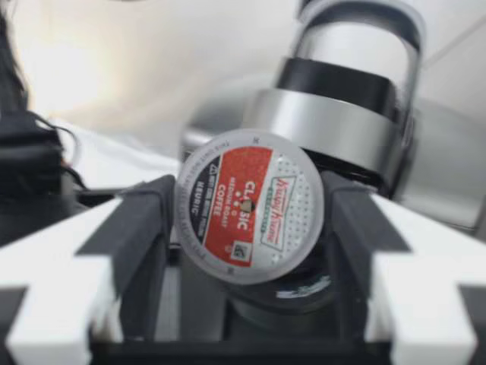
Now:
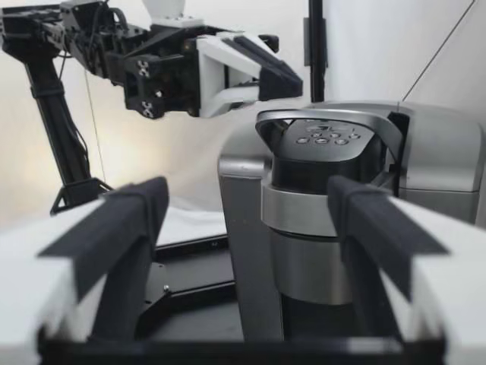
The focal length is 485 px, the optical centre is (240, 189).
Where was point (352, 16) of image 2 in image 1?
out of view
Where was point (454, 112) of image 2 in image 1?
[464, 121]
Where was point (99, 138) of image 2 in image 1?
[50, 54]
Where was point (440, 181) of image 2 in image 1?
[441, 208]
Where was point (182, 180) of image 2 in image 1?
[139, 118]
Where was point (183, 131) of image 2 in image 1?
[148, 64]
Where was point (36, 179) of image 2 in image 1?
out of view
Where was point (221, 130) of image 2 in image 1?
[190, 70]
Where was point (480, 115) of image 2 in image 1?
[485, 123]
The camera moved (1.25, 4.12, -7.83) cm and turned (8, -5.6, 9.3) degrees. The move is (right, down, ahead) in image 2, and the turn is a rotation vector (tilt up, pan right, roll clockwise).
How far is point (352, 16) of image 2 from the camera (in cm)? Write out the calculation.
Same point in image 1: out of view, so can't triangulate
Depth by eye ≈ 77.4 cm
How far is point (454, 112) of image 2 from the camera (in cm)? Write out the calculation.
Same point in image 1: (464, 121)
Lens distortion: small
Without the rotation = (464, 121) rotated by (-8, 5.6, -9.3) degrees = (511, 147)
Disparity in x = 511 - 454 = 57 px
Pixels from centre = 511 - 240 = 271 px
Depth = (focal length · move right - pixels from centre · move ahead) / disparity = (485 · 1.25 - 271 · (-7.83)) / 57 = (606.25 - (-2121.93)) / 57 = 2728.18 / 57 = 47.9 cm
